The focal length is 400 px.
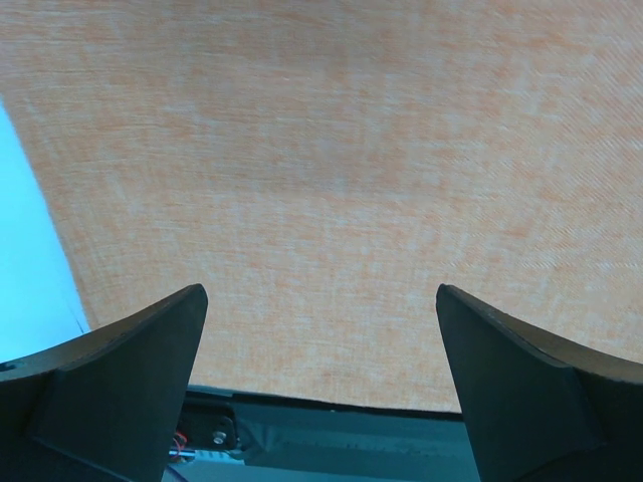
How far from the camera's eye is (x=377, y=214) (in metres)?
0.235

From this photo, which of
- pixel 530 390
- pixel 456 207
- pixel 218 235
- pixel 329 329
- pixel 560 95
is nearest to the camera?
pixel 530 390

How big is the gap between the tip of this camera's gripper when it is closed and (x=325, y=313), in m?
0.144

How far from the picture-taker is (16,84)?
8.25 inches

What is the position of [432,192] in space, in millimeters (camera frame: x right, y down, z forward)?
(65, -32, 222)

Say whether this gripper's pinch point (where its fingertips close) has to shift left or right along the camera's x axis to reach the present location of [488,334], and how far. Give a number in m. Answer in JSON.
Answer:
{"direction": "right", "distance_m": 0.046}

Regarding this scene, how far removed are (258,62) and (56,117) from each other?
0.396ft

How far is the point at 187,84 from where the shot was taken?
0.201m

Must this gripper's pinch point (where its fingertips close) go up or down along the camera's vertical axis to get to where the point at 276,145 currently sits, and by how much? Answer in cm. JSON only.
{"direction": "up", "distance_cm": 7.4}

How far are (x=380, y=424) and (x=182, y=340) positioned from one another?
0.314m

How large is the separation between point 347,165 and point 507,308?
0.153 meters

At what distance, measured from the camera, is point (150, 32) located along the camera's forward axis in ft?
0.616

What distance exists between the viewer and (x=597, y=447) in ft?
0.204

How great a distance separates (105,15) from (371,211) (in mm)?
166

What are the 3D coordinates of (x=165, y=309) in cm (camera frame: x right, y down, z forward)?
(-4.4, 1.8, 11.4)

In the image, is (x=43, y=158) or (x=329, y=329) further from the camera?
(x=329, y=329)

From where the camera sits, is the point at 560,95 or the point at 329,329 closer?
the point at 560,95

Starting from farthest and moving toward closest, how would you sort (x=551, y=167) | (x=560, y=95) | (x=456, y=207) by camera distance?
(x=456, y=207), (x=551, y=167), (x=560, y=95)

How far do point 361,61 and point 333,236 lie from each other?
0.338ft

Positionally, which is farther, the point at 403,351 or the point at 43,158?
the point at 403,351

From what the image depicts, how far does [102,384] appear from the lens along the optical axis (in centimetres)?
8.3

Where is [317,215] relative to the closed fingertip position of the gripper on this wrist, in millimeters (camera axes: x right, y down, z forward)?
(2, -37, 91)

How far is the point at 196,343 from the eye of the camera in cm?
14.1

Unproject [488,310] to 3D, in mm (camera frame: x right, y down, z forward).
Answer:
(49, 18, 111)

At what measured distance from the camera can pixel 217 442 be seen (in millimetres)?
434

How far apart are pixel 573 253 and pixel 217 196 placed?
0.220 m

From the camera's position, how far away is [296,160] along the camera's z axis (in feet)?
0.722
